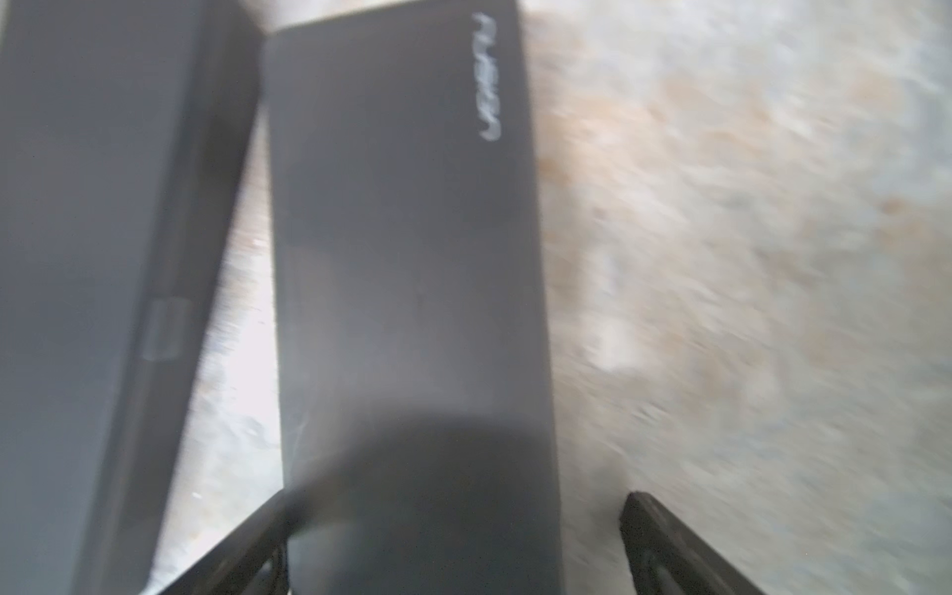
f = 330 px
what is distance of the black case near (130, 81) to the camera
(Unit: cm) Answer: 10.1cm.
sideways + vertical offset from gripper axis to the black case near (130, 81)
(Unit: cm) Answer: 10.2cm to the left, 10.1cm up.
